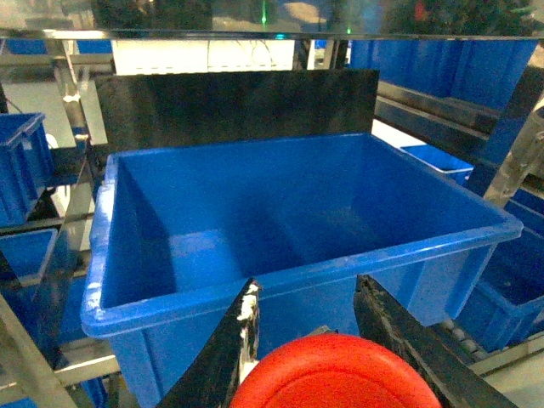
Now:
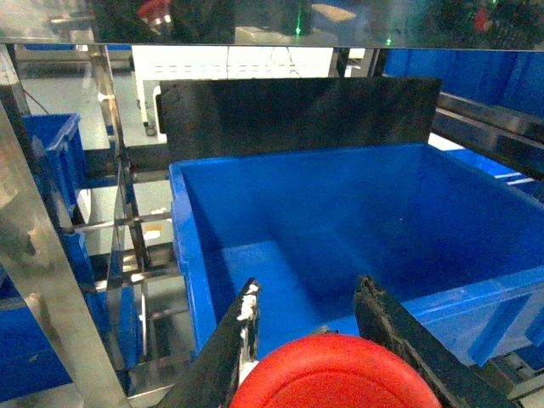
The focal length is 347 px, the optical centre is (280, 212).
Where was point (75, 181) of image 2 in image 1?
[38, 178]
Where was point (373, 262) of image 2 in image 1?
[315, 247]
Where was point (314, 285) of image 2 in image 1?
[254, 268]
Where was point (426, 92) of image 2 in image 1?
[364, 83]
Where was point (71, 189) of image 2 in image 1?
[31, 185]
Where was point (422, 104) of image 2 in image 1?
[362, 95]
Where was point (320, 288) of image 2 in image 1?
[258, 271]
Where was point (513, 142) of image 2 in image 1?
[455, 130]
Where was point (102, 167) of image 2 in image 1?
[70, 164]
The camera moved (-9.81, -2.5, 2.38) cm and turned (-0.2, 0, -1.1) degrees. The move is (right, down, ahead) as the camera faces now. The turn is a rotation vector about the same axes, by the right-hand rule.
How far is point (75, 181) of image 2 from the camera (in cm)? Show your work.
Same point in image 1: (38, 178)
Lens distortion: small
With the camera's turn undone = (38, 178) rotated by (0.2, 0, 1.1) degrees = (39, 172)
Disparity in x = 39 - 75 = -36 px
Pixels from centre = 39 - 280 = -241 px
Depth = (focal length * move right - pixels from centre * move ahead) / disparity = (347 * (-9.81) - (-241) * 2.38) / (-36) = (-3404.07 - (-573.58)) / (-36) = -2830.49 / (-36) = 78.6 cm
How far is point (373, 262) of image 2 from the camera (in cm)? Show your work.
Same point in image 1: (315, 247)
Lens distortion: small
With the camera's turn undone = (315, 247) rotated by (0.2, 0, 1.1) degrees = (314, 246)
Disparity in x = 314 - 373 = -59 px
Pixels from centre = 314 - 280 = 34 px
Depth = (focal length * move right - pixels from centre * move ahead) / disparity = (347 * (-9.81) - 34 * 2.38) / (-59) = (-3404.07 - 80.92) / (-59) = -3484.99 / (-59) = 59.1 cm
